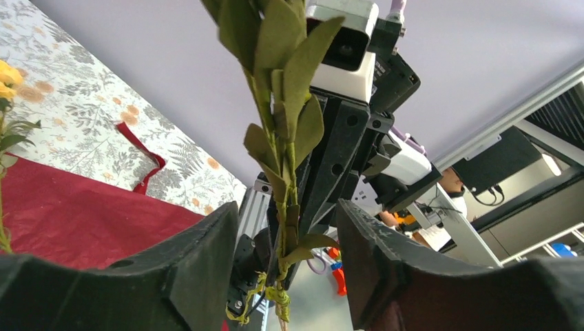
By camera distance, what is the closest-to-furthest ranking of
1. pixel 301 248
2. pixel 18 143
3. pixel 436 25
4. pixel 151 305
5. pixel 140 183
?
pixel 151 305 < pixel 301 248 < pixel 18 143 < pixel 140 183 < pixel 436 25

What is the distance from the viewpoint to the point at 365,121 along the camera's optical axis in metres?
0.192

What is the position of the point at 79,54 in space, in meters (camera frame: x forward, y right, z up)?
(0.695, -0.507, 0.272)

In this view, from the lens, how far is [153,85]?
784 mm

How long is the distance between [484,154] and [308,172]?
3.081ft

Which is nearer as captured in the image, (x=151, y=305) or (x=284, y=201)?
(x=151, y=305)

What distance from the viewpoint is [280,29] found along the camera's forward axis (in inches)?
3.13

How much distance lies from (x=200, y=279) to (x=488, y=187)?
106.4 cm

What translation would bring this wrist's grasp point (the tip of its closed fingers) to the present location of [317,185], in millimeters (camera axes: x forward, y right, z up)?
(41, 17, 8)

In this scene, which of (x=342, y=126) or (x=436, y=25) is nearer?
(x=342, y=126)

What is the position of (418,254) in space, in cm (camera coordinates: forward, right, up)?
(7.5, 3.2, -2.2)

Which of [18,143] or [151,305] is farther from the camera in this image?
[18,143]

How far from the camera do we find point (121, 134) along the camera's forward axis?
63.8cm

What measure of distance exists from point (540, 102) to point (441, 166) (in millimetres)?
273

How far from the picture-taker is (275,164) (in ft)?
0.359

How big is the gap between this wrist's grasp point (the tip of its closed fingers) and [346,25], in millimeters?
109

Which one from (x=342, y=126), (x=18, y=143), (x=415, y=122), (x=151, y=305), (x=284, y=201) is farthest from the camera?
(x=415, y=122)

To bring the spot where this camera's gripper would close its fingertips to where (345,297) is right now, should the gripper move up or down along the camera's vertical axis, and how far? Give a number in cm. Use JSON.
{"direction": "down", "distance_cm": 1.8}

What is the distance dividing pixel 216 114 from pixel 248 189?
24.0 centimetres

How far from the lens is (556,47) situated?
2.273ft

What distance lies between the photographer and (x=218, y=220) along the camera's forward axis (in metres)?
0.109

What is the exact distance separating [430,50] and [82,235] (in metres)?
0.801

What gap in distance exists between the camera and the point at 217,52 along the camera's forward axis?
74.2 cm

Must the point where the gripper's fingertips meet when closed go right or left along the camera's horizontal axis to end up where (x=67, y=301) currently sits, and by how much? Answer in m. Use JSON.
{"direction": "left", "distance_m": 0.022}

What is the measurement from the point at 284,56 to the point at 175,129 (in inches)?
30.69

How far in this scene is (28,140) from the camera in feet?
1.454

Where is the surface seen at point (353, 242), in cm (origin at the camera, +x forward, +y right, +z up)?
(8.8, 1.8, -2.2)
